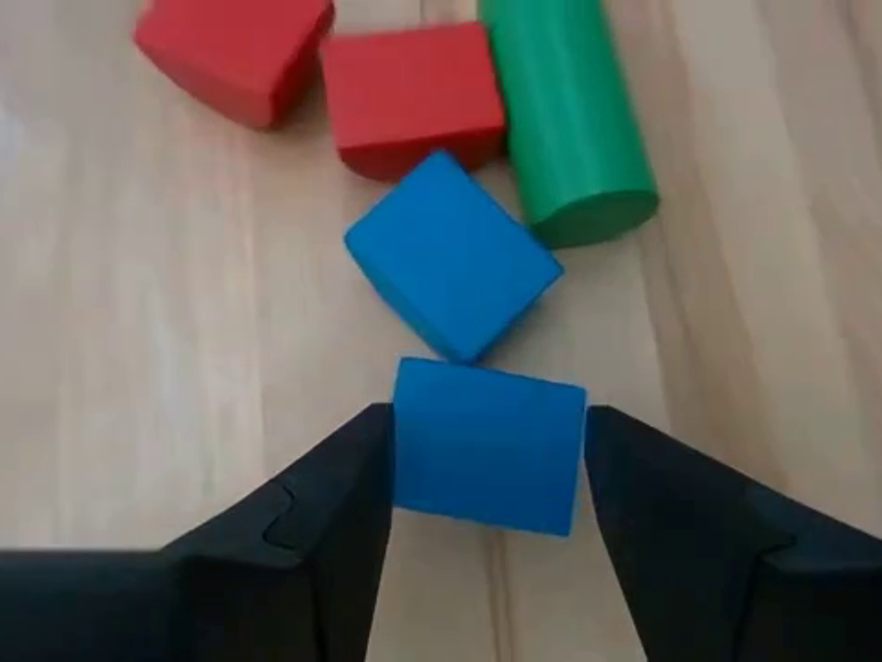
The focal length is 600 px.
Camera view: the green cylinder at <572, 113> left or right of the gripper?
right
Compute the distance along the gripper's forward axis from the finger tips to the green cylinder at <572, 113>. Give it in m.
0.035 m
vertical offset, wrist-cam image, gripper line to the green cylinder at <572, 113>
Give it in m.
up by 0.057 m
